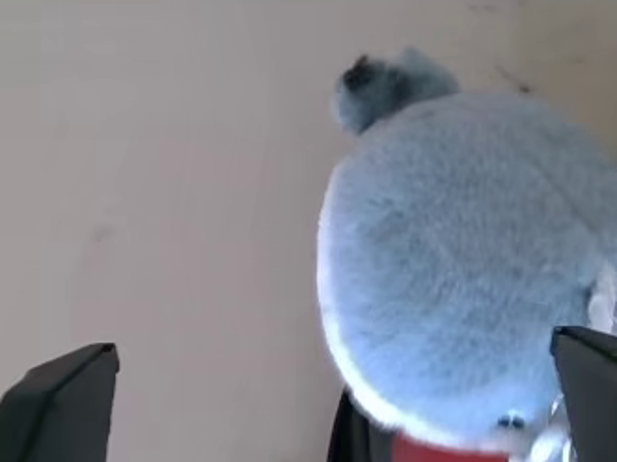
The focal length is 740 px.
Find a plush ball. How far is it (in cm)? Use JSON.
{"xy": [479, 230], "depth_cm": 15.2}
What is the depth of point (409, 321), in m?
0.154
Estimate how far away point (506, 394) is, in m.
0.150
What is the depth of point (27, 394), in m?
0.095
